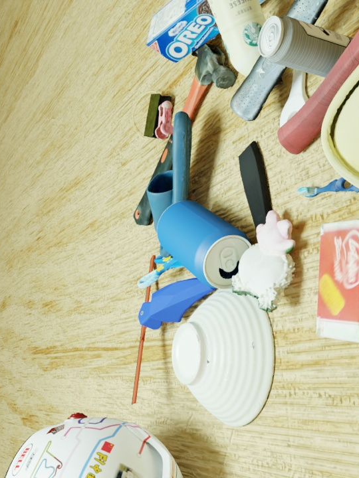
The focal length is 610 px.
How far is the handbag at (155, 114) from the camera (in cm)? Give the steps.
Opposite edges: (162, 94), (151, 137)
Actual size across the line of sight: about 7.8 cm
Size in the image = sqrt((162 - 151)^2 + (137 - 94)^2) = 44 px
Distance = focal length * actual size / size in the image = 610 * 7.8 / 44 = 108.1 cm
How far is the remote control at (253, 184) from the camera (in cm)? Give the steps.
Opposite edges: (248, 146), (264, 223)
Actual size across the line of sight: about 9.7 cm
Size in the image = sqrt((264 - 248)^2 + (223 - 146)^2) = 79 px
Distance = focal length * actual size / size in the image = 610 * 9.7 / 79 = 74.9 cm
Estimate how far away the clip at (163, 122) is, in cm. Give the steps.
Opposite edges: (164, 100), (163, 139)
Actual size across the line of sight: about 5.9 cm
Size in the image = sqrt((164 - 163)^2 + (139 - 100)^2) = 39 px
Distance = focal length * actual size / size in the image = 610 * 5.9 / 39 = 92.3 cm
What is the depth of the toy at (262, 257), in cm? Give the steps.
Opposite edges: (289, 220), (250, 295)
Actual size across the line of sight: about 9.6 cm
Size in the image = sqrt((289 - 250)^2 + (295 - 220)^2) = 85 px
Distance = focal length * actual size / size in the image = 610 * 9.6 / 85 = 68.9 cm
